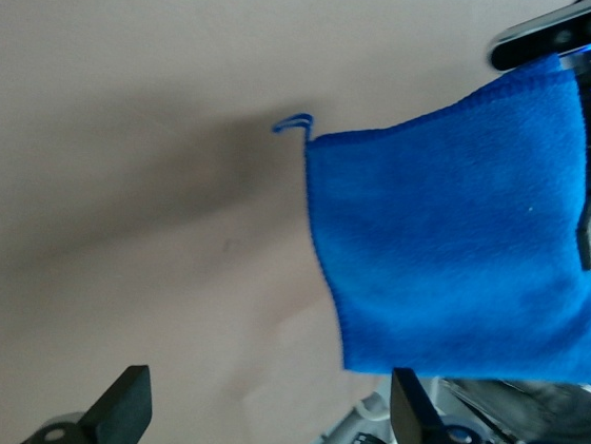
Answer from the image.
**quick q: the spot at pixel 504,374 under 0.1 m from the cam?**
no

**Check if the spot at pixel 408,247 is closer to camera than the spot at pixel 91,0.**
yes

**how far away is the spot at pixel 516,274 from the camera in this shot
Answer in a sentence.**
From the viewpoint of this photo, the spot at pixel 516,274 is 0.233 m away.

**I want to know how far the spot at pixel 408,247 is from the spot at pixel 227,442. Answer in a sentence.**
The spot at pixel 227,442 lies at a distance from the spot at pixel 408,247 of about 0.584 m.

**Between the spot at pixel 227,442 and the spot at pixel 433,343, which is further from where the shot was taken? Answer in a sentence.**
Of the pair the spot at pixel 433,343 and the spot at pixel 227,442, the one farther out is the spot at pixel 227,442.

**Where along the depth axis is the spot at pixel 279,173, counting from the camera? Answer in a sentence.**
The picture puts the spot at pixel 279,173 at a depth of 0.588 m.

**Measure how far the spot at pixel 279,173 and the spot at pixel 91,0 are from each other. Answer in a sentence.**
A straight line from the spot at pixel 279,173 to the spot at pixel 91,0 would be 0.296 m long.

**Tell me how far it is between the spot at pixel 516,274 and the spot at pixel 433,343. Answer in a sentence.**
In the real scene, the spot at pixel 516,274 and the spot at pixel 433,343 are separated by 0.066 m, point to point.

